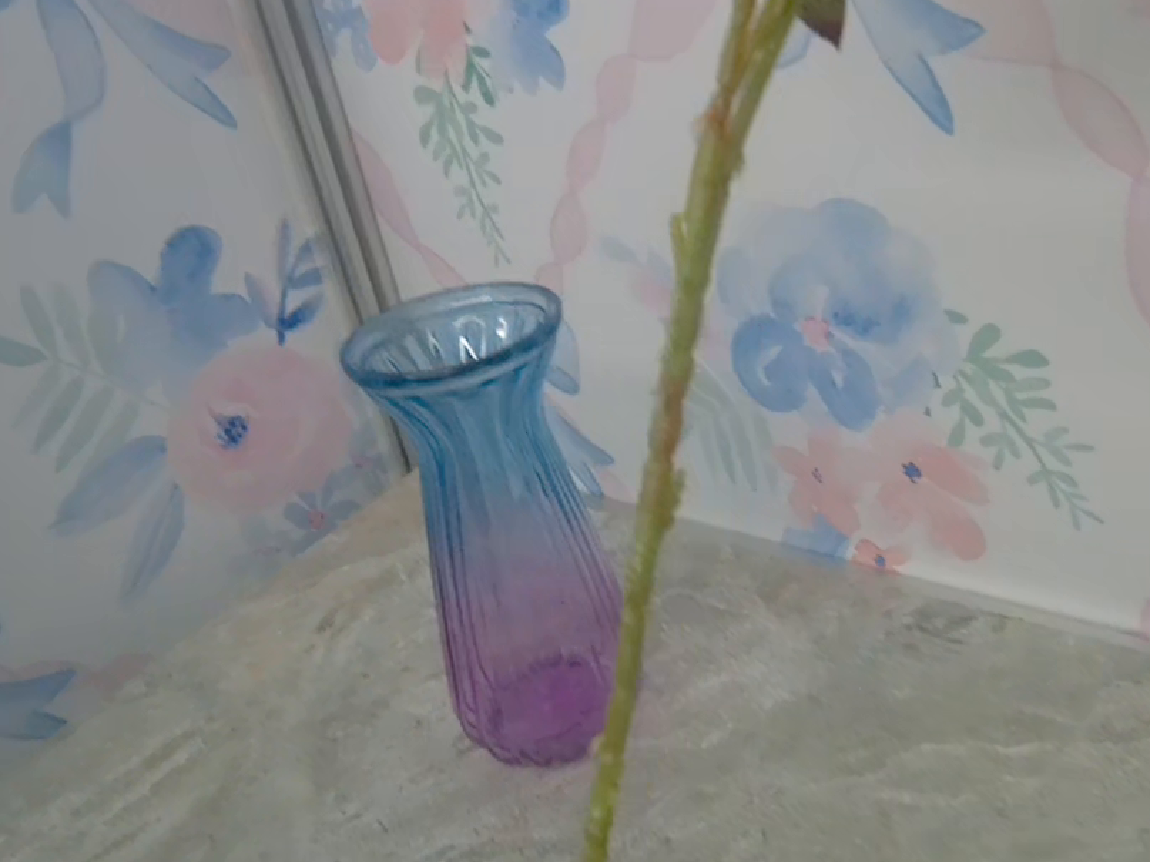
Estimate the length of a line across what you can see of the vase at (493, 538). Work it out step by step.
Actual size ≈ 23.1 cm
Endpoints: (443, 293), (540, 764)
Apparent size = √((540 − 443)² + (764 − 293)²) = 481 px
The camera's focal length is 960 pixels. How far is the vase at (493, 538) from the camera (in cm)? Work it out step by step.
Depth = focal length × actual size ÷ apparent size = 960 × 23.1 ÷ 481 = 46.1 cm
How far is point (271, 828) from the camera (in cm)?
50.6
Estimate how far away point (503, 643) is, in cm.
47.4
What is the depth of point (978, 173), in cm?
48.8
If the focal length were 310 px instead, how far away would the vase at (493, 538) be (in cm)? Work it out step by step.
Depth = focal length × actual size ÷ apparent size = 310 × 23.1 ÷ 481 = 14.9 cm
